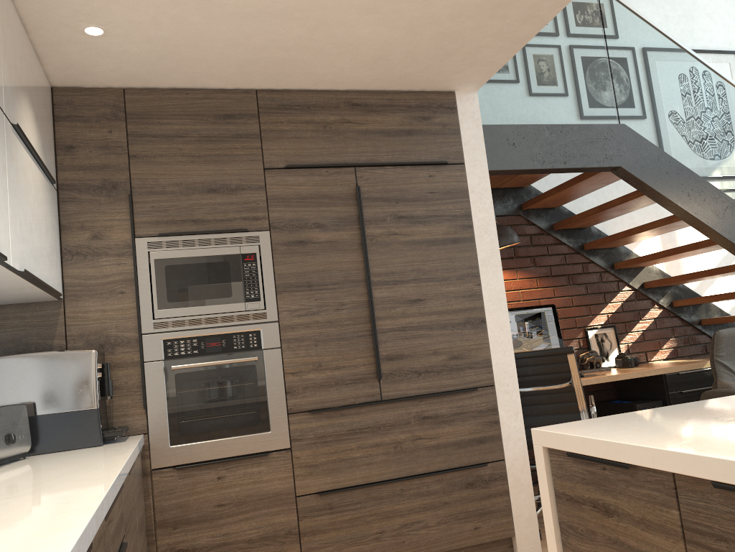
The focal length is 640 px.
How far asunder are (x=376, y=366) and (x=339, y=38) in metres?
1.47

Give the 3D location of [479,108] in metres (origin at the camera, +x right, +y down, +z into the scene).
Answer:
(0.60, -0.89, 3.40)

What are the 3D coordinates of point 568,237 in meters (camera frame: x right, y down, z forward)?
(1.59, -0.30, 5.02)

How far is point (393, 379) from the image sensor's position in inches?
120

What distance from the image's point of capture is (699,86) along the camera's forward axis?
412cm

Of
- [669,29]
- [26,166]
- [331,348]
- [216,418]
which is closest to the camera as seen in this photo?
[26,166]

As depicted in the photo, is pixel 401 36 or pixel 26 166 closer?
pixel 26 166

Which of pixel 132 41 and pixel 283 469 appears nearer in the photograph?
pixel 132 41

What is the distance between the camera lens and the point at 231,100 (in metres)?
3.03

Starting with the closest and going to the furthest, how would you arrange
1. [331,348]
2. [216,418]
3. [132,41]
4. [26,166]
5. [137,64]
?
[26,166] < [132,41] < [137,64] < [331,348] < [216,418]

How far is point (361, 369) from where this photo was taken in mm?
3012

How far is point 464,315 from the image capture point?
10.5 ft

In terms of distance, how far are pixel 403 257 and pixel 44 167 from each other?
1.62 metres

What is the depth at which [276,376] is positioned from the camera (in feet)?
9.51

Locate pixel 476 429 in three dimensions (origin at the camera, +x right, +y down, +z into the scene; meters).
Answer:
(0.53, 0.75, 3.13)

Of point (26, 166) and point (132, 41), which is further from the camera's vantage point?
point (132, 41)

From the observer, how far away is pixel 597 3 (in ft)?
13.1

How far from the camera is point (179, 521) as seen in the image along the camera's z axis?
2.69 meters

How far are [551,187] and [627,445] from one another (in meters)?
4.05

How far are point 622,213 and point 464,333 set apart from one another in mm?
2101

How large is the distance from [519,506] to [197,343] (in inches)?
68.6

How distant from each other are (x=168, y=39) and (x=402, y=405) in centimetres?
190

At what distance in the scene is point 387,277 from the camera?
312cm
